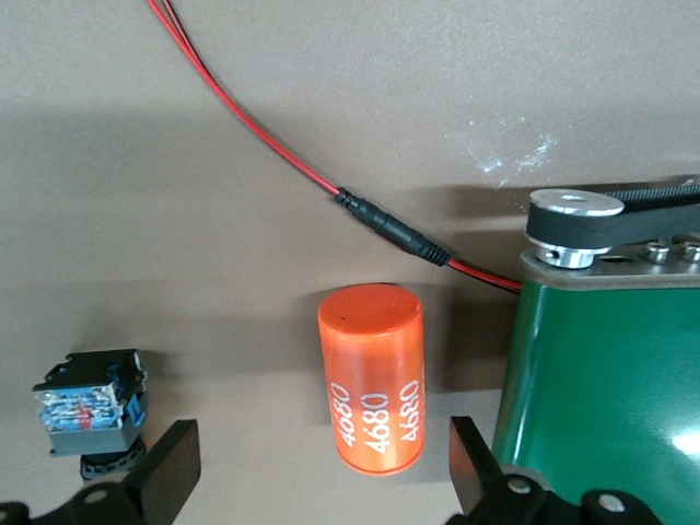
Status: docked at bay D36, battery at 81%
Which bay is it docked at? D36
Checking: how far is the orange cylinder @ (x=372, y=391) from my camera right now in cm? Around 18.1cm.
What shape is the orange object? a cylinder
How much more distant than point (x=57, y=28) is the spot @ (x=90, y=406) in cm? Around 3.5cm.
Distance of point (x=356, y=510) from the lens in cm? Around 27.4cm.
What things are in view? An orange cylinder marked 4680, a green object with a belt and pulley on top, a small blue and black component, a red and black cable with a connector, and black gripper fingers.
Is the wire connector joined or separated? joined
